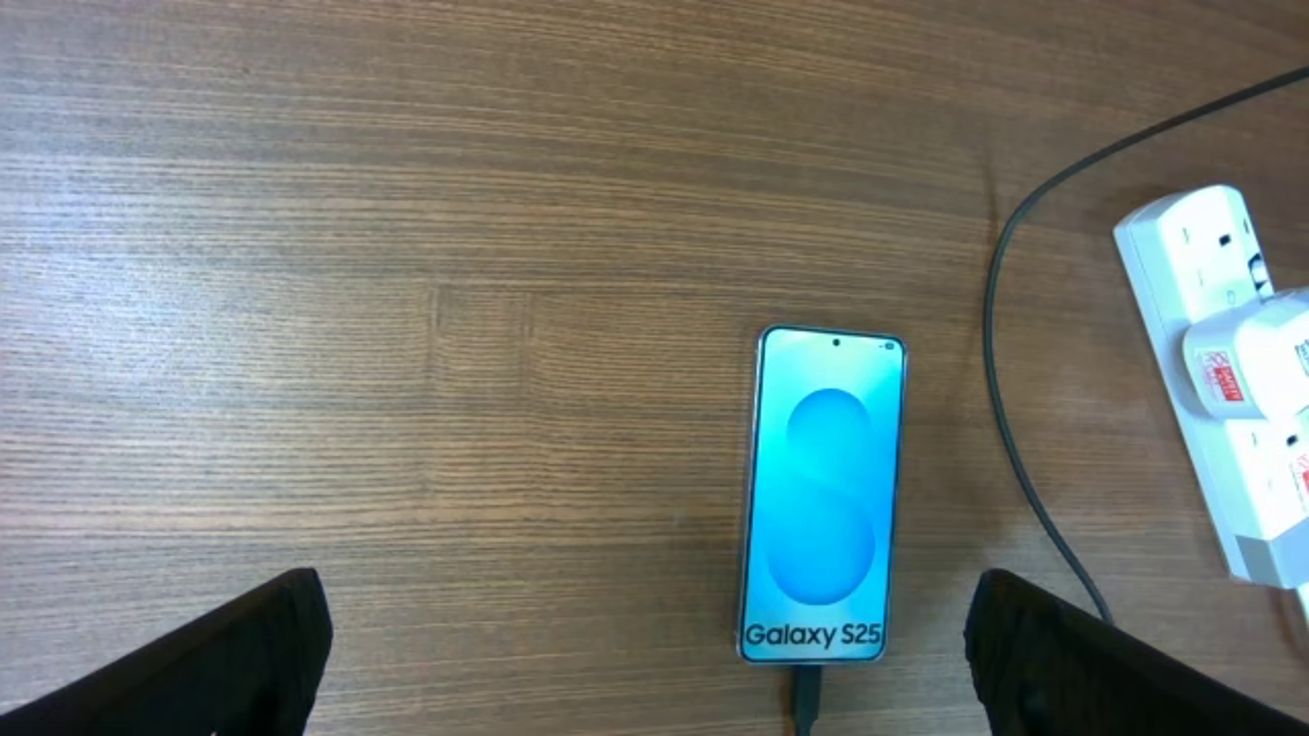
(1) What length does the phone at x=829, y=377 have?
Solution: It's about 14.5 cm long.
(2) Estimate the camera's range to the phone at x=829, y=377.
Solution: About 29.1 cm.
